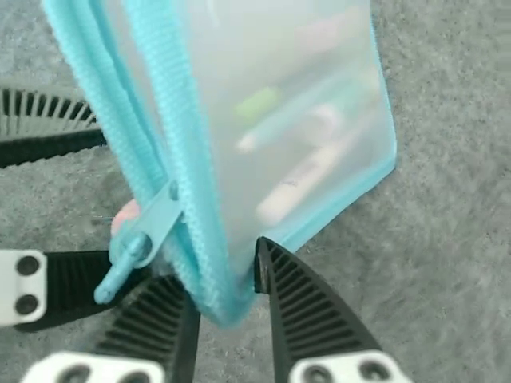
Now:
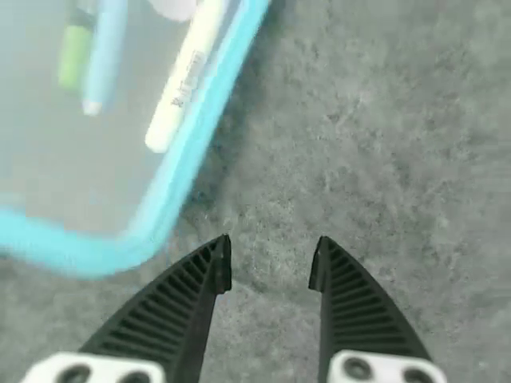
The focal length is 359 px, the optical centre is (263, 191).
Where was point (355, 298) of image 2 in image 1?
on the gripper
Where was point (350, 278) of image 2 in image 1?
on the gripper
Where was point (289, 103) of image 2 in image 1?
[427, 264]
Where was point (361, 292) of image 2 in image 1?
on the gripper
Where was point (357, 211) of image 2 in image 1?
[455, 371]
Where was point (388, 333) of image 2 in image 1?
on the gripper
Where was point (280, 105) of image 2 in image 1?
[419, 263]
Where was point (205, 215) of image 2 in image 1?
hidden
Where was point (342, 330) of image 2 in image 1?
on the gripper
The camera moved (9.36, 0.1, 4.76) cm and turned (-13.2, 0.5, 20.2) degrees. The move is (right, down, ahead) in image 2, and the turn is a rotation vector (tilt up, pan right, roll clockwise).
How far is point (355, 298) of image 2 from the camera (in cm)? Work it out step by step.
Same point in image 1: it moves with the camera, so can't triangulate
Depth by eye ≈ 9.8 cm
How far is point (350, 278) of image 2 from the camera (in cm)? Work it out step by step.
Same point in image 1: it moves with the camera, so can't triangulate
Depth by eye ≈ 10.7 cm
